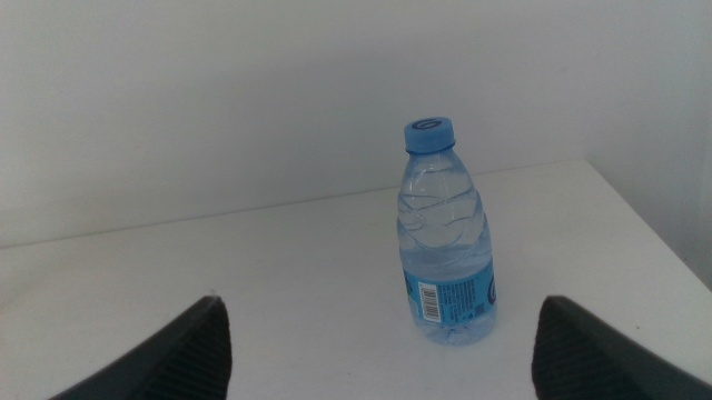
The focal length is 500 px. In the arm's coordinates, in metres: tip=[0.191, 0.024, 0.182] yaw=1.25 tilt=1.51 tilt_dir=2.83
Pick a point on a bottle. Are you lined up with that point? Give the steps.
Bottle: at (443, 228)
Where the gripper would land if lowered straight down: below the picture
Offset right in the picture ≈ 0.038 m
Offset up in the picture ≈ 0.198 m
Picture right, in the arm's axes = (cos(yaw), sin(yaw)) = (cos(1.25), sin(1.25)) = (0.315, 0.949)
Picture up, in the arm's axes = (-sin(yaw), cos(yaw)) = (-0.949, 0.315)
Move = offset right · picture right + offset up · picture up = 0.038 · (0.315, 0.949) + 0.198 · (-0.949, 0.315) = (-0.176, 0.098) m
Target = tip + move = (0.191, 0.024) + (-0.176, 0.098) = (0.015, 0.122) m
Length of the move = √((-0.176)² + 0.098²) = 0.201 m
Lined up (within 0.02 m)? 0.201 ≥ 0.02, so no
